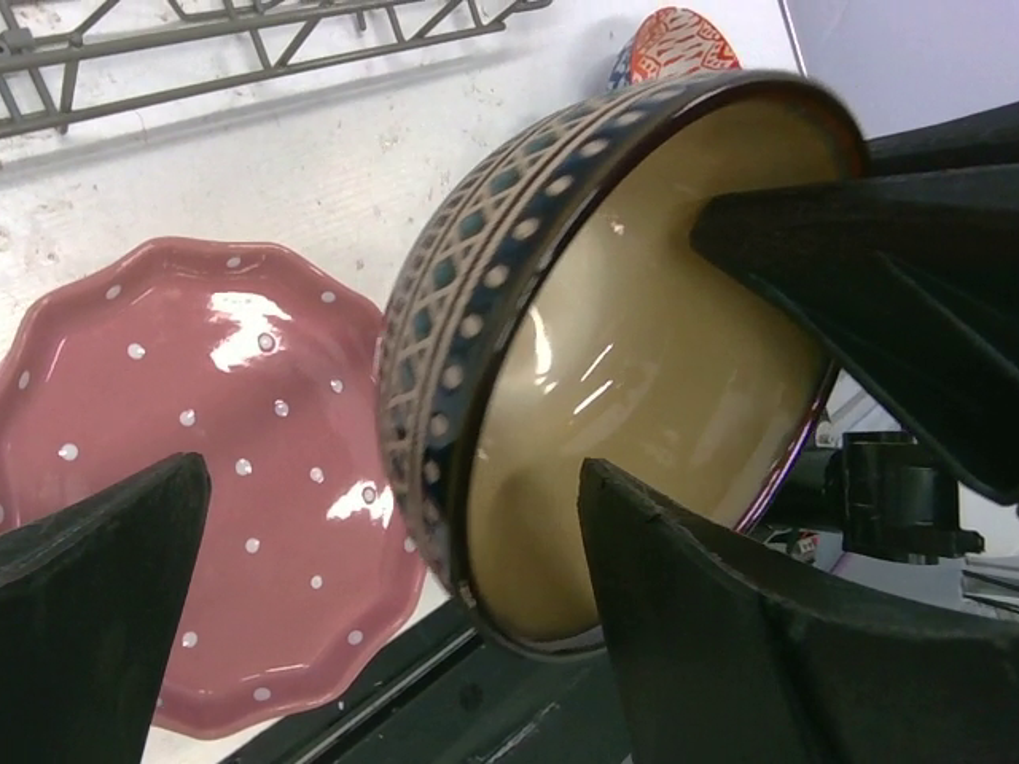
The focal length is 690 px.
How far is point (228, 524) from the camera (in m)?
0.284
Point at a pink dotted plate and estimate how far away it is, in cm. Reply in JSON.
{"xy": [201, 350], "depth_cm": 28.8}
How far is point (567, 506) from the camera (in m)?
0.160
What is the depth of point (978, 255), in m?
0.113
